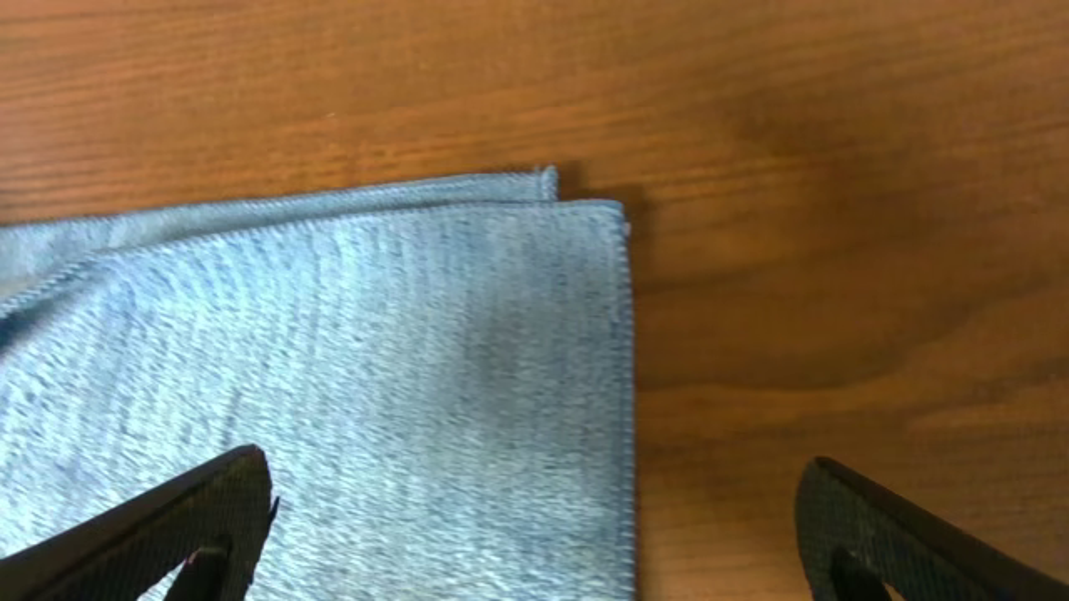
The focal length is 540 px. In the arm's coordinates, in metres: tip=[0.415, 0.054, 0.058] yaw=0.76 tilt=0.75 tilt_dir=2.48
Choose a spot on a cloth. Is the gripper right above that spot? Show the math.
Cloth: pixel (376, 331)
Where the gripper would land: (561, 488)
Gap right in the image ≈ -0.061 m
Gap up in the image ≈ 0.048 m
Image right, in the arm's axes = (cos(yaw), sin(yaw)) = (cos(0.76), sin(0.76)) = (0.725, 0.689)
Image up, in the arm's axes = (-sin(yaw), cos(yaw)) = (-0.689, 0.725)
Move = gap right * image right + gap up * image up = -0.061 * (0.725, 0.689) + 0.048 * (-0.689, 0.725) = (-0.077, -0.007) m
Target = tip + move = (0.415, 0.054) + (-0.077, -0.007) = (0.338, 0.047) m
Distance to move = sqrt((-0.077)^2 + (-0.007)^2) = 0.077 m
Lined up (within 0.02 m)? 0.077 >= 0.02, so no
